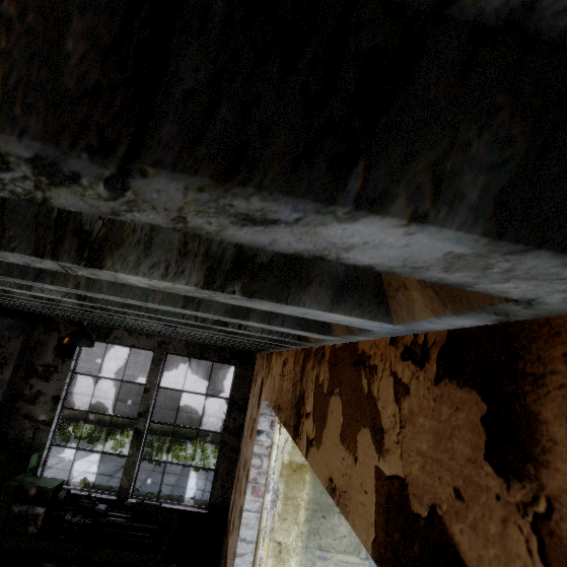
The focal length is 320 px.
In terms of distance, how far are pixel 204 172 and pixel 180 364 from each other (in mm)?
18085

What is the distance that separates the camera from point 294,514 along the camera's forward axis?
4.28 metres

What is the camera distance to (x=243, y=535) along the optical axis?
13.8 feet

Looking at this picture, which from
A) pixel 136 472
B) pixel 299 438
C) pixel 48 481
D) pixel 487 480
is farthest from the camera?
pixel 136 472

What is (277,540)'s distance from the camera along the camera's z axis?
420 cm

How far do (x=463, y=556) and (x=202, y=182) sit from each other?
0.76m

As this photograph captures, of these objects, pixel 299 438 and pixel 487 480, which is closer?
pixel 487 480

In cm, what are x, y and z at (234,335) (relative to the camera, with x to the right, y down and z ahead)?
(-35, 37, 230)

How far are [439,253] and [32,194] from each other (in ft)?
1.53

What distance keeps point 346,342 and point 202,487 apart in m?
12.1

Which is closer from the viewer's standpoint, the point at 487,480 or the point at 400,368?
the point at 487,480

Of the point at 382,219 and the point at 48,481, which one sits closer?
the point at 382,219

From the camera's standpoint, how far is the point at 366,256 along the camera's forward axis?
1.29 ft

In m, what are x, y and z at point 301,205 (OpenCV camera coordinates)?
(0.02, -0.07, 0.30)

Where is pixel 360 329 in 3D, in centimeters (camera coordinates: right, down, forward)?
(24, 14, 104)

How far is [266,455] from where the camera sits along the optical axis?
4457 mm

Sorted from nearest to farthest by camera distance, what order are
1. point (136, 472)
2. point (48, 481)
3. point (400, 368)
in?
point (400, 368), point (48, 481), point (136, 472)

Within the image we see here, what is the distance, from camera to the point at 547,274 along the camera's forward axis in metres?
0.36

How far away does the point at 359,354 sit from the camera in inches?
50.1

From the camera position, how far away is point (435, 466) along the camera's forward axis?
2.34ft

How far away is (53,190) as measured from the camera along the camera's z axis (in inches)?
13.8

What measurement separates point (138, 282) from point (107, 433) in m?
17.1

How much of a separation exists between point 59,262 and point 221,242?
384mm
